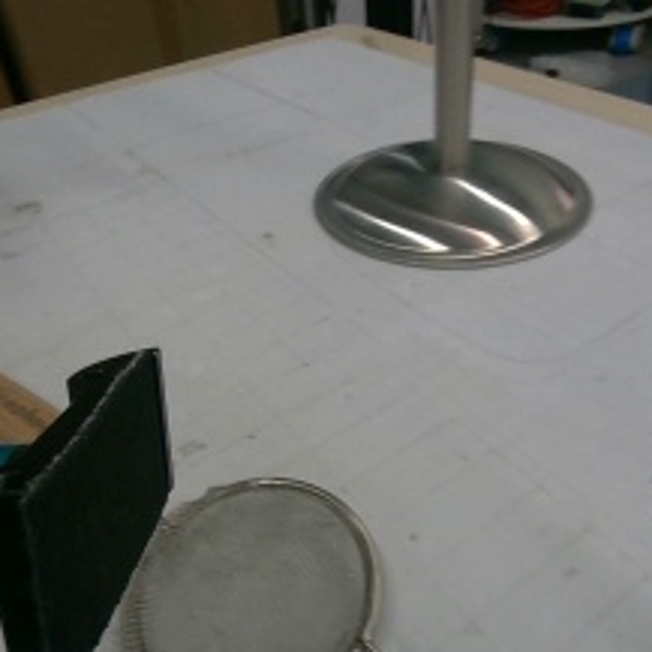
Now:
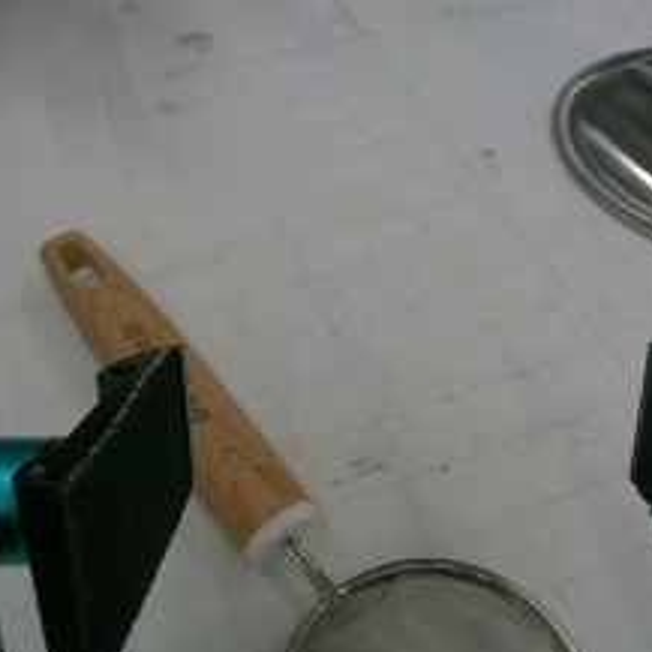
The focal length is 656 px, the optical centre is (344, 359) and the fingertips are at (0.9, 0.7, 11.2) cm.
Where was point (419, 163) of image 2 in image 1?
[214, 252]
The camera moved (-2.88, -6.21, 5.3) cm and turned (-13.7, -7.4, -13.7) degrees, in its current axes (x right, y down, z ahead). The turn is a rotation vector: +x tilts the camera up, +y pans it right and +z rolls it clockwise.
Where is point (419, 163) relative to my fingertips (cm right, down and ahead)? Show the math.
In image 1: (214, 252)
Lens distortion: small
Without the rotation = (214, 252) rotated by (13.7, 7.4, 13.7) degrees = (344, 65)
Parallax in y = 65 - 163 = -98 px
Pixels from centre = 65 - 359 = -294 px
Depth = (focal length × move down - pixels from centre × move ahead) / parallax = (656 × (-6.21) - (-294) × 5.3) / (-98) = (-4073.76 - (-1558.2)) / (-98) = -2515.56 / (-98) = 25.7 cm
Right of the camera = (x - centre x) × depth / focal length = (419 - 344) × 25.7 / 656 = 2.9 cm
Down from the camera = (y - centre y) × depth / focal length = (163 - 359) × 25.7 / 656 = -7.7 cm
Offset = (right, down, depth) - fingertips = (2.9, -7.7, 25.7) - (0.9, 0.7, 11.2) = (2.0, -8.4, 14.5) cm
Between the fingers? no
